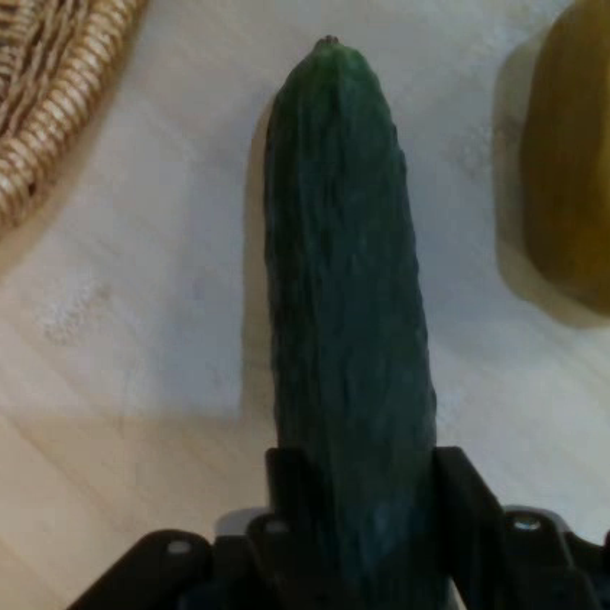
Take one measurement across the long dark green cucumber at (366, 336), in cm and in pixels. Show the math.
True size ≈ 3.2 cm
Edges: (272, 346), (426, 331)
Size in the image = √((426 - 272)² + (346 - 331)²) = 155 px
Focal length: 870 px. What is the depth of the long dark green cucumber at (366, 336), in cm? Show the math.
Depth = focal length × true size / size in the image = 870 × 3.2 / 155 = 18.0 cm
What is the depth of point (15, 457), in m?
0.243
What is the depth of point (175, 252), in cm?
25.5
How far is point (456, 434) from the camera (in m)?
0.242
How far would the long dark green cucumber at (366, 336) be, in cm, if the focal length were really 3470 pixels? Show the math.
Depth = focal length × true size / size in the image = 3470 × 3.2 / 155 = 71.6 cm
